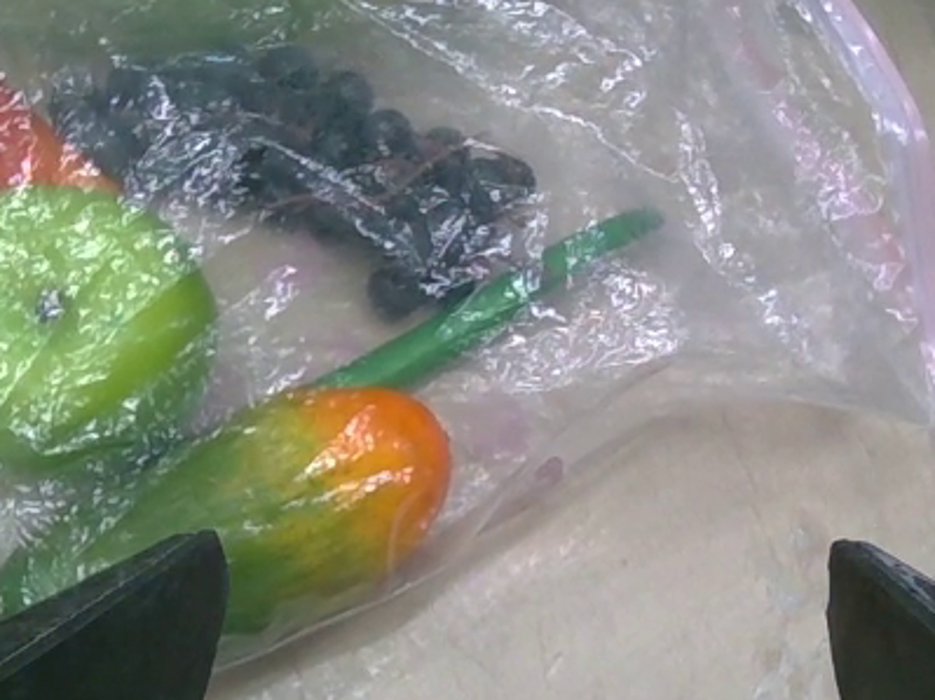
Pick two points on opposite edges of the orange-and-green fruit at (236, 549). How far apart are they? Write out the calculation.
Actual size ≈ 5.2 cm
Edge pixels: (176, 455), (287, 629)
Size in pixels = √((287 − 176)² + (629 − 455)²) = 206 px
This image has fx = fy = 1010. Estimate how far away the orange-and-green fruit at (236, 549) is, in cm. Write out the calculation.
Distance = focal length × actual size / size in pixels = 1010 × 5.2 / 206 = 25.5 cm
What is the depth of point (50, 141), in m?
0.262
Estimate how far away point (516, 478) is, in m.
0.306
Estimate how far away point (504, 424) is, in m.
0.302
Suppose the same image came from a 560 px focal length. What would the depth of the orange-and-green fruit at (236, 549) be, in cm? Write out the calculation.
Distance = focal length × actual size / size in pixels = 560 × 5.2 / 206 = 14.1 cm
